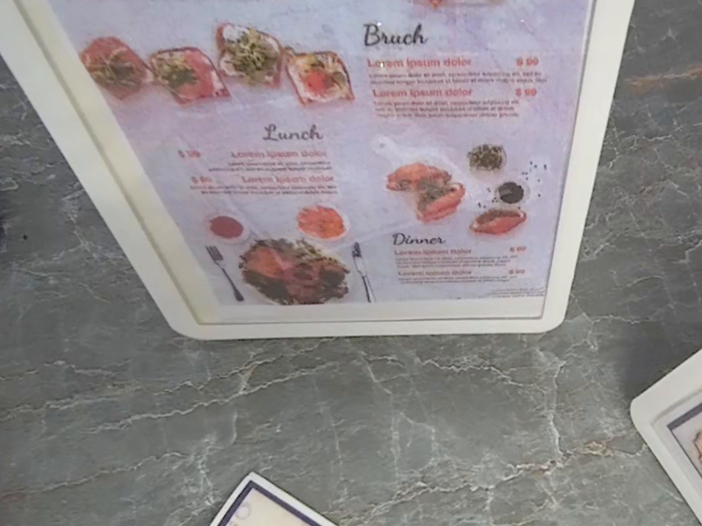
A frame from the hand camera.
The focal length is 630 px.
Operator: Taking depth into account, what's the distance between the surface at column 285, row 505 and the surface at column 106, row 259?
Robot: roughly 0.134 m
Operator: ok so the surface at column 700, row 30 and the surface at column 316, row 293, which one is further away from the camera in this shot
Robot: the surface at column 700, row 30
Operator: I want to know how far the surface at column 285, row 505 is from the camera.
Robot: roughly 0.273 m
Operator: How far back from the lens is the surface at column 106, row 259?
Robot: roughly 0.327 m
Operator: Which lies at the greater depth: the surface at column 671, row 113 or the surface at column 167, row 10?
Robot: the surface at column 671, row 113
Operator: How far back from the lens is the surface at column 669, row 162?
Robot: roughly 0.305 m
Operator: Measure the surface at column 669, row 162 to the surface at column 700, row 30, straight line.
Robot: roughly 0.084 m
